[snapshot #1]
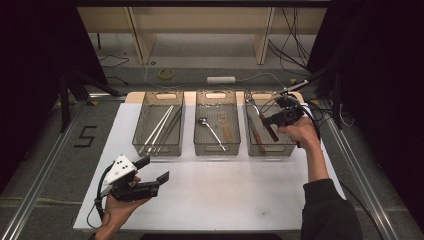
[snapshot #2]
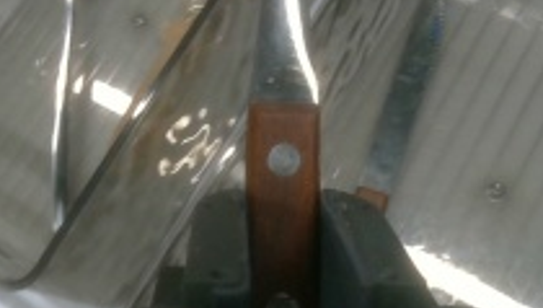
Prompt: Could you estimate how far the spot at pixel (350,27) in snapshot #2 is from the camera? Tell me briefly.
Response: About 8.6 inches.

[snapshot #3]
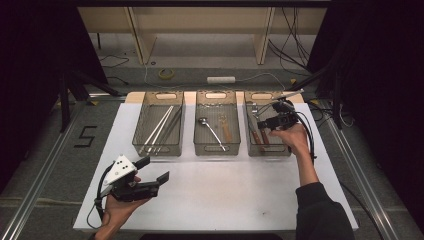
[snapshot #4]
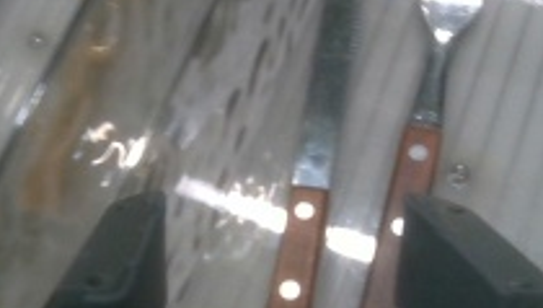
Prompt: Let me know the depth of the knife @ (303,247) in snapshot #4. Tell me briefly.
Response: 7.7 inches.

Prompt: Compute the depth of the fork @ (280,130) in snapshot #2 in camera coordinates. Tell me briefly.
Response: 3.4 inches, roughly.

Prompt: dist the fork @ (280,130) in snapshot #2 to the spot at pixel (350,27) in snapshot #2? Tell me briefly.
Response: Looks like 5.7 inches.

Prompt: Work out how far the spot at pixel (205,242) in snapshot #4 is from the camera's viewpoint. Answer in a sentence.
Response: That's 7.8 inches.

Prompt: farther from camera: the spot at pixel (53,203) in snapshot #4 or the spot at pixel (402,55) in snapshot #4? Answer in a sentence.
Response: The spot at pixel (402,55) in snapshot #4 is deeper.

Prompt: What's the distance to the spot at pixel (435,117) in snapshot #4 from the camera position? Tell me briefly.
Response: Roughly 8.3 inches from the viewpoint.

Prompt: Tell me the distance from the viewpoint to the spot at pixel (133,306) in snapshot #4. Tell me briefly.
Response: 2.9 inches or so.

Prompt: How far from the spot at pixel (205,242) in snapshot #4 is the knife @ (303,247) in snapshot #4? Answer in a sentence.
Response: That's roughly 1.4 inches.

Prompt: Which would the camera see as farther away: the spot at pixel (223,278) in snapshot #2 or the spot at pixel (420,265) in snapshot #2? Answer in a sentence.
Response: The spot at pixel (420,265) in snapshot #2 is deeper.

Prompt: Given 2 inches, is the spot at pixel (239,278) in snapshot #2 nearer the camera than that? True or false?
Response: false

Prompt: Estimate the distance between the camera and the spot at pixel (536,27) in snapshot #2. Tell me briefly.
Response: Somewhere near 10.2 inches.

